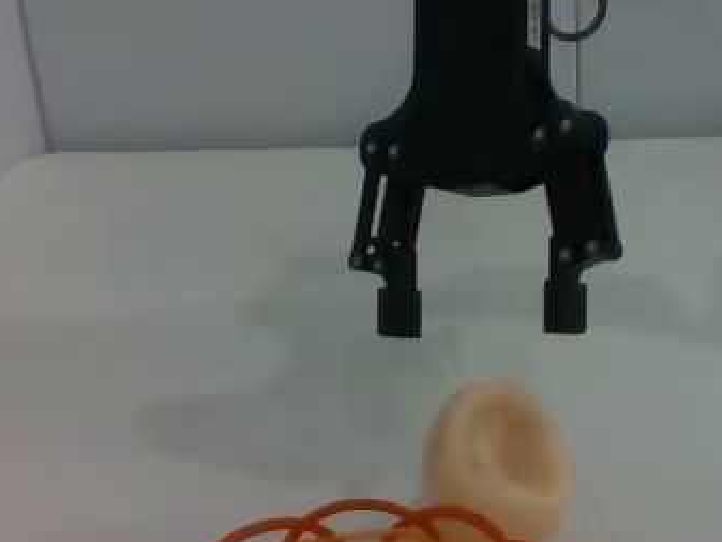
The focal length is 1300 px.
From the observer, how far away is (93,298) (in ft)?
2.315

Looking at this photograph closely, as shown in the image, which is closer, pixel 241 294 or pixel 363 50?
pixel 241 294

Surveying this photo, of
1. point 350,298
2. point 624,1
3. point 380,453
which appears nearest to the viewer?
point 380,453

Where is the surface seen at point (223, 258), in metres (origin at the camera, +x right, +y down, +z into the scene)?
(-0.077, -0.007, 0.744)

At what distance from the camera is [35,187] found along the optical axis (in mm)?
889

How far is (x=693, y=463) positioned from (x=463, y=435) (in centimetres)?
11.4

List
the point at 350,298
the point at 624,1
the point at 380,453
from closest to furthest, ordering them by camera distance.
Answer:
1. the point at 380,453
2. the point at 350,298
3. the point at 624,1

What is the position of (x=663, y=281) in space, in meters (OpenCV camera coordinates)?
(0.156, 0.005, 0.667)

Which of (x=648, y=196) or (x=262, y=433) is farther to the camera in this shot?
(x=648, y=196)

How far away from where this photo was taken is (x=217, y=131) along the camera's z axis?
928 millimetres

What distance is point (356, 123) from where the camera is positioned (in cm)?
90.7

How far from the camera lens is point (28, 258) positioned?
2.516 ft

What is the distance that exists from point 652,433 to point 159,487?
199 millimetres

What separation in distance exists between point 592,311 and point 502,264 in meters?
0.080

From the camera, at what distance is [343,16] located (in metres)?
0.876

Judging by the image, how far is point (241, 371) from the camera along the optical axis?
24.00 inches

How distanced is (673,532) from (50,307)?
36.9cm

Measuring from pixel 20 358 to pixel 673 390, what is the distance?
311 mm

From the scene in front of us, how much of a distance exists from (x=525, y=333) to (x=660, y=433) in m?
0.114

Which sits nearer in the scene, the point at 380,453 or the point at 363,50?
the point at 380,453

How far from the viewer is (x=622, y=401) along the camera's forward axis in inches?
21.75

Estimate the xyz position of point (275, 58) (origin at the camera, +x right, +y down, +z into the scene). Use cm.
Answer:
(-5.8, -14.4, 89.7)

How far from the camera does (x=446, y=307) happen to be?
65.8 centimetres
